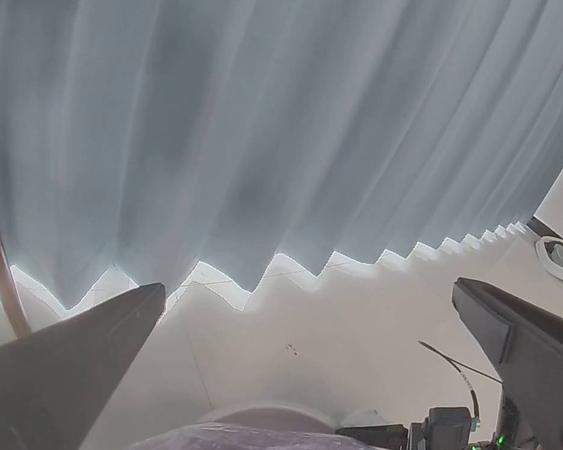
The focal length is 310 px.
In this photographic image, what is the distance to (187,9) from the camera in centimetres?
34.0

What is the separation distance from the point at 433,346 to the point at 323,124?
2.352 ft

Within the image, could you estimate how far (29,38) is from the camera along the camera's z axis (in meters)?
0.29

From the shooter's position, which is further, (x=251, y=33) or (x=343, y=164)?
(x=343, y=164)

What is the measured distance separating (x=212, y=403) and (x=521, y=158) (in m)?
1.40

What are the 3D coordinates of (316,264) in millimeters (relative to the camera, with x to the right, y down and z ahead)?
(94, 109, 872)

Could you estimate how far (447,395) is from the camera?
27.99 inches

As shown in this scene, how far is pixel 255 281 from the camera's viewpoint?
75.2 cm

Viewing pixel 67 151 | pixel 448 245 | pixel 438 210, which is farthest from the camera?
pixel 448 245

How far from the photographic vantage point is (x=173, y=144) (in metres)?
0.45

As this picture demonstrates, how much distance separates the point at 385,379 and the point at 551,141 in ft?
4.60

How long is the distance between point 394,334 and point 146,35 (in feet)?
2.94

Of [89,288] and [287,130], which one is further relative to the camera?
[89,288]

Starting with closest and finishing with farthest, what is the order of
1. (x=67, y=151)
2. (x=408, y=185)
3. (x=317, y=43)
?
1. (x=67, y=151)
2. (x=317, y=43)
3. (x=408, y=185)

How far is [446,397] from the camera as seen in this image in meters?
0.71

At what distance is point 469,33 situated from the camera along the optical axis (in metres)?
0.55

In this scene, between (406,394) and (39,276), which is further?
(406,394)

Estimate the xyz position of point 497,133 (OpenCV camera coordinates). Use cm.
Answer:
(72.6, -26.7, 87.5)

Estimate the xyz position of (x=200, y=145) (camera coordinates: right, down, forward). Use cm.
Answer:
(-11.7, -11.0, 43.3)

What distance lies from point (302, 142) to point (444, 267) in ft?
3.06

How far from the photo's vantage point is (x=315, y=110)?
19.61 inches

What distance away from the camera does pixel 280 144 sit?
560mm

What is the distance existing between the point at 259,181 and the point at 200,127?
21.8cm
